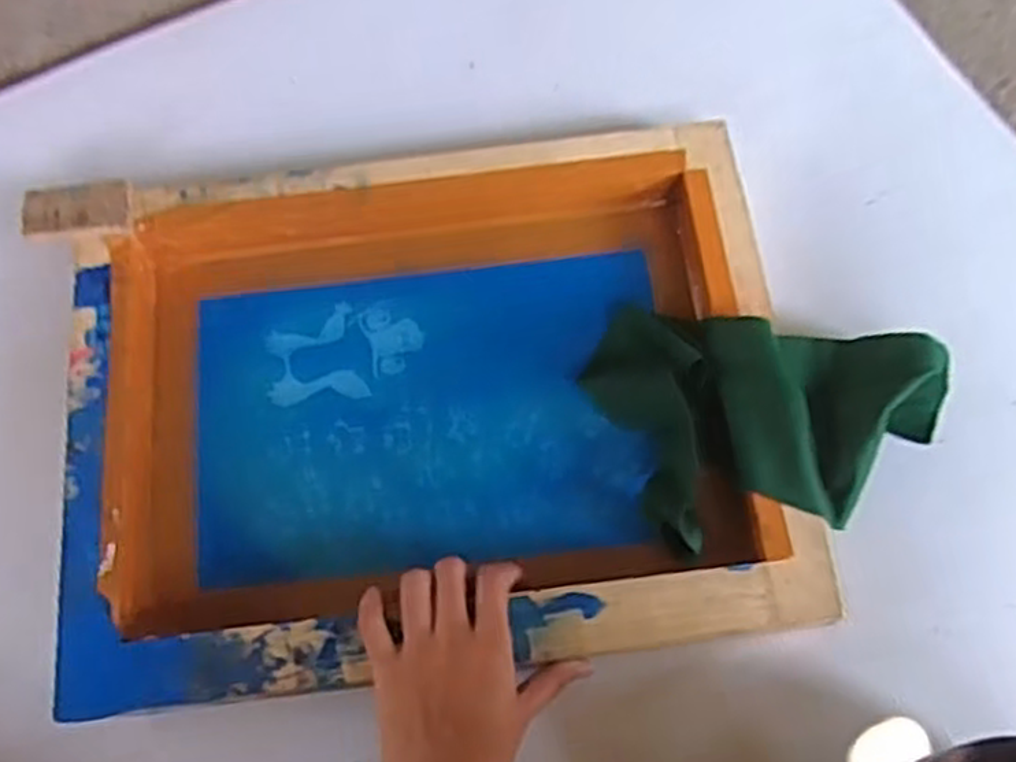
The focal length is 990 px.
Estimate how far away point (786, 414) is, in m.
0.546
